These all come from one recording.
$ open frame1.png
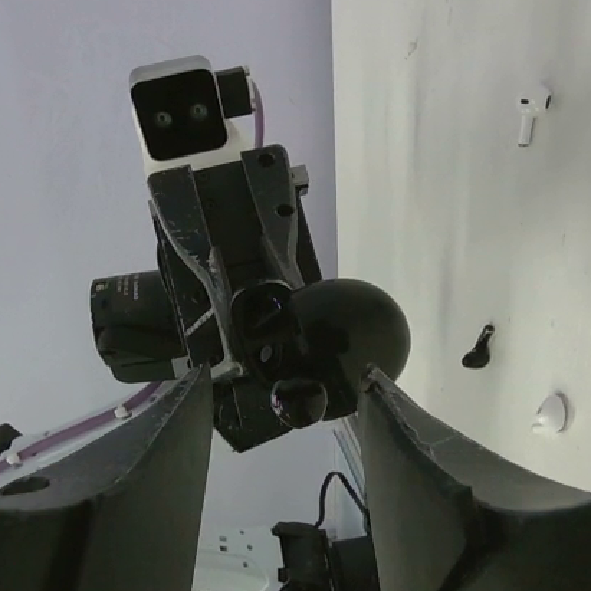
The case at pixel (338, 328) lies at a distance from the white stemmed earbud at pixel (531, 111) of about 19.6 centimeters.
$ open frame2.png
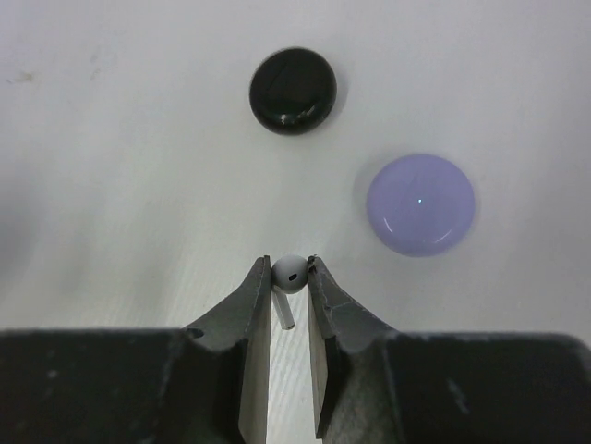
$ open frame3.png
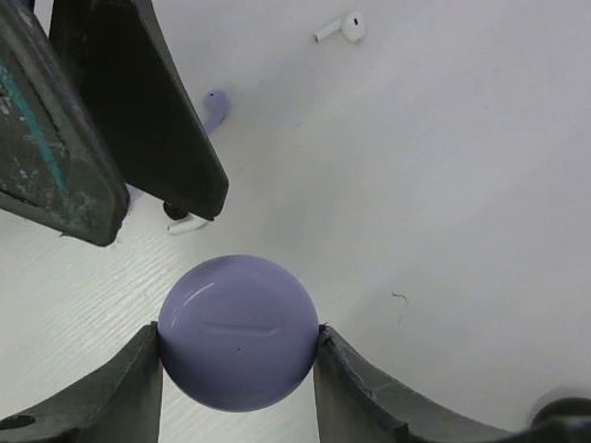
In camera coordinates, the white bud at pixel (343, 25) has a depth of 28.2 centimeters.
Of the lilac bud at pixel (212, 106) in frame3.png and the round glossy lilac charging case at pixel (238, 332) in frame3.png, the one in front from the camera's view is the round glossy lilac charging case.
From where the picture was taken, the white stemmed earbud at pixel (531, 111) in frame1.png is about 27.7 centimeters away.
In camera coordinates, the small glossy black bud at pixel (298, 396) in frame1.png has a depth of 15.4 centimeters.
